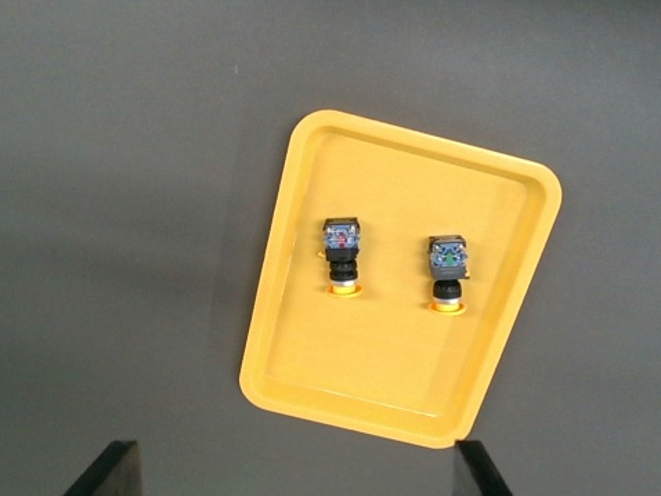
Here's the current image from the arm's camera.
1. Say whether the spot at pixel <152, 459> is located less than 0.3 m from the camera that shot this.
No
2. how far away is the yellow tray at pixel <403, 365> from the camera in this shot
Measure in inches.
23.7 in
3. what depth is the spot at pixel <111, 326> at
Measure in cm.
60.2 cm
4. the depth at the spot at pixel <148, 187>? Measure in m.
0.554 m
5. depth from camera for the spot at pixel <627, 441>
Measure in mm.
621 mm
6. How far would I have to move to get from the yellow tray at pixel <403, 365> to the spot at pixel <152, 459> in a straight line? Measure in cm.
33.7 cm
